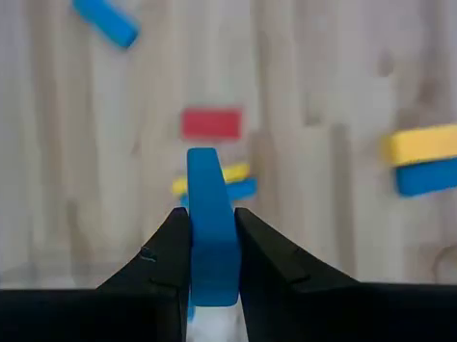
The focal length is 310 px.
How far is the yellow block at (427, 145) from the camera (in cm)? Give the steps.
Physical size ≈ 2.9 cm
Edge pixels: (425, 128), (430, 160)
Size in the image = √((430 − 425)² + (160 − 128)²) = 32 px
Depth = focal length × physical size ÷ size in the image = 310 × 2.9 ÷ 32 = 28.1 cm
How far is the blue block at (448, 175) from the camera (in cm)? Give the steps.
Physical size ≈ 2.6 cm
Edge pixels: (445, 160), (451, 187)
Size in the image = √((451 − 445)² + (187 − 160)²) = 28 px
Depth = focal length × physical size ÷ size in the image = 310 × 2.6 ÷ 28 = 28.8 cm
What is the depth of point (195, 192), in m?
0.110
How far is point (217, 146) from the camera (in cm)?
33.4
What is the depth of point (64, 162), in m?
0.355
